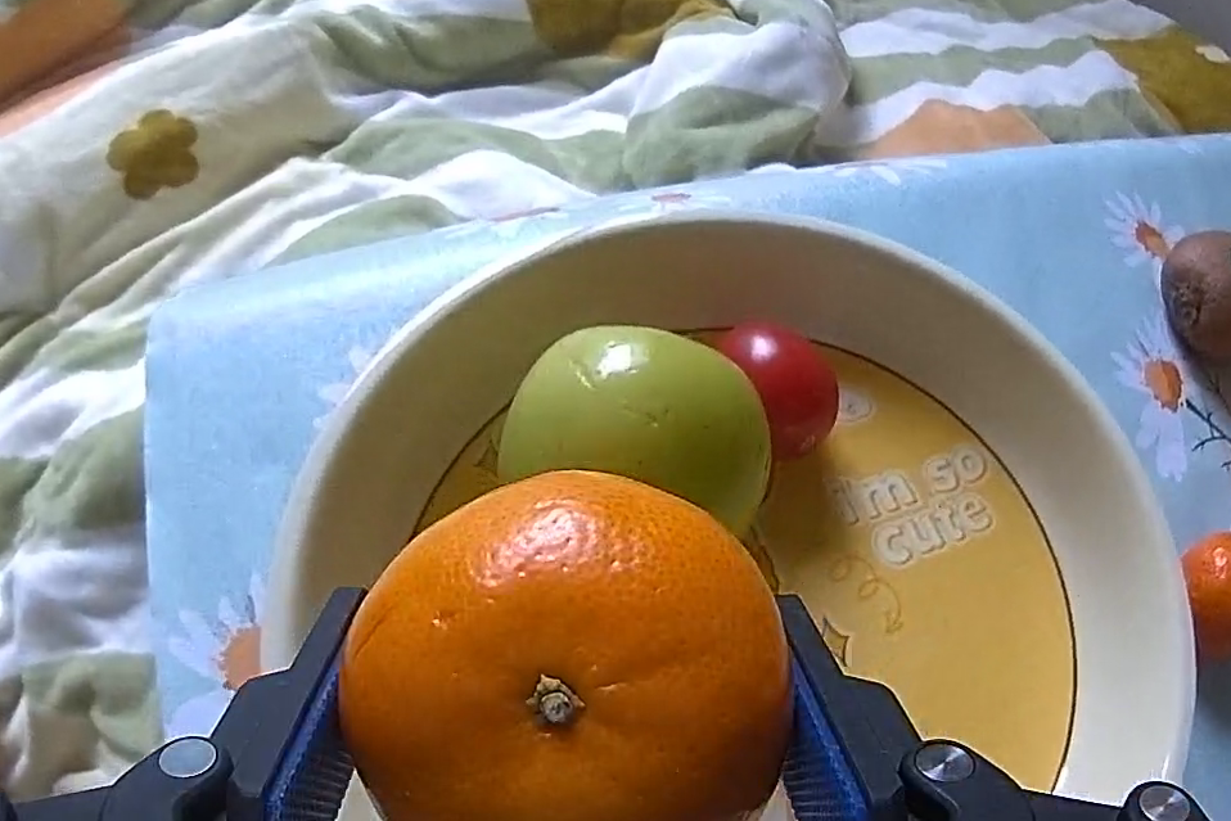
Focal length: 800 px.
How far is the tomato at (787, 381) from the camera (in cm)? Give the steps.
True size ≈ 3.1 cm
Edge pixels: (757, 323), (819, 441)
Size in pixels = √((819 - 757)² + (441 - 323)²) = 133 px
Distance from the camera = focal length · true size / size in pixels = 800 · 3.1 / 133 = 18.6 cm
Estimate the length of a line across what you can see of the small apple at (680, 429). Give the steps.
True size ≈ 5.1 cm
Edge pixels: (516, 392), (773, 450)
Size in pixels = √((773 - 516)² + (450 - 392)²) = 263 px
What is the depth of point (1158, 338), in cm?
22.6
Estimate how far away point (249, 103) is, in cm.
49.4
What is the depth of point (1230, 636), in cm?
14.8
